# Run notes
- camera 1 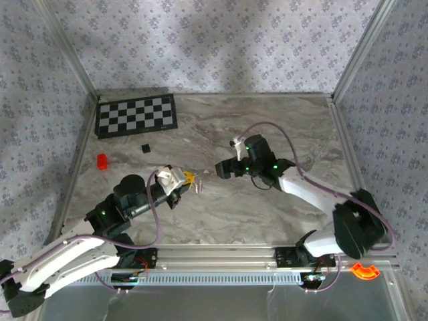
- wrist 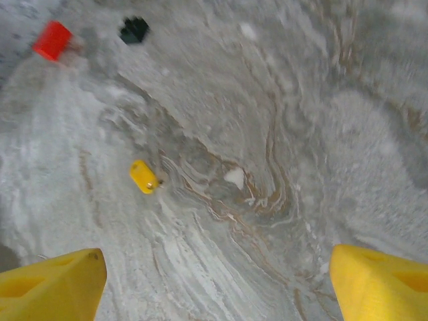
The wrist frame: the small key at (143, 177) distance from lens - 28.5 cm.
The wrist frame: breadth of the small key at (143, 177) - 2.3 cm.
